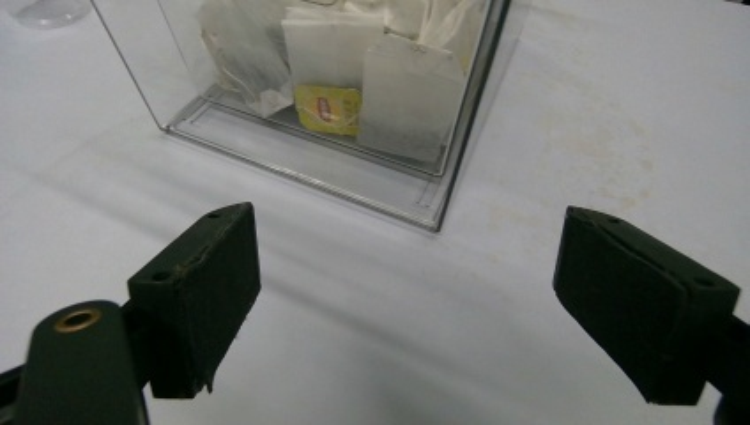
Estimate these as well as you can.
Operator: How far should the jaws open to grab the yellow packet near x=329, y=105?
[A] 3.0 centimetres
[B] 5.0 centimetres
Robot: A
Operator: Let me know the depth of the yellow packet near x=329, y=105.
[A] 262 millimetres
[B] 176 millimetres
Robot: B
